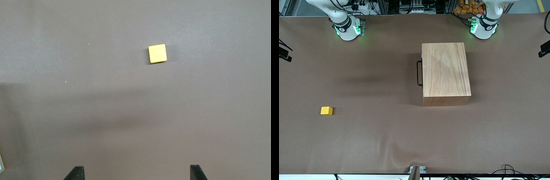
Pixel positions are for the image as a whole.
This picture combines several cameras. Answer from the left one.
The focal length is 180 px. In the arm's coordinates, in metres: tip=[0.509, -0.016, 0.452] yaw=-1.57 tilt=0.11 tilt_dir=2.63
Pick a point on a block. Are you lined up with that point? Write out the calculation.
Block: pixel (157, 53)
Where the gripper would land: (152, 92)
Offset right in the image ≈ 0.019 m
Offset up in the image ≈ 0.127 m
Image right, in the arm's axes = (cos(yaw), sin(yaw)) = (cos(-1.57), sin(-1.57)) = (0.001, -1.000)
Image up, in the arm's axes = (-sin(yaw), cos(yaw)) = (1.000, 0.001)
Move = offset right * image right + offset up * image up = 0.019 * (0.001, -1.000) + 0.127 * (1.000, 0.001) = (0.127, -0.019) m
Goal = tip + move = (0.509, -0.016) + (0.127, -0.019) = (0.636, -0.035) m
Length of the move = sqrt(0.127^2 + (-0.019)^2) = 0.128 m
Lined up (within 0.02 m)? 0.128 >= 0.02, so no
